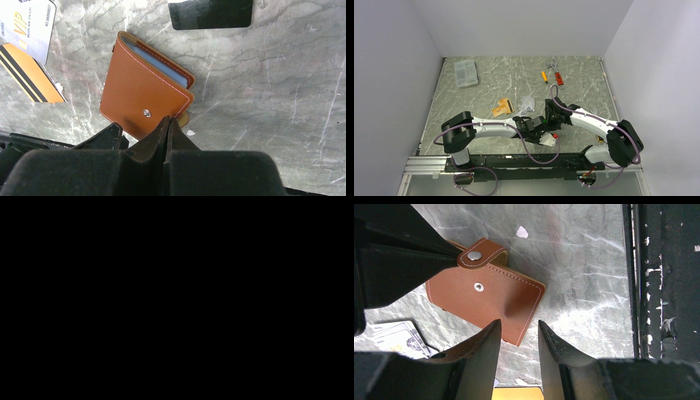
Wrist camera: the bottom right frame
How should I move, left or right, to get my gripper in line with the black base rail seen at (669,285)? Hmm, right.
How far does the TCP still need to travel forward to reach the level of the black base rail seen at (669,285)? Around 11 millimeters forward.
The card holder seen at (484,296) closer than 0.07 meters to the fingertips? yes
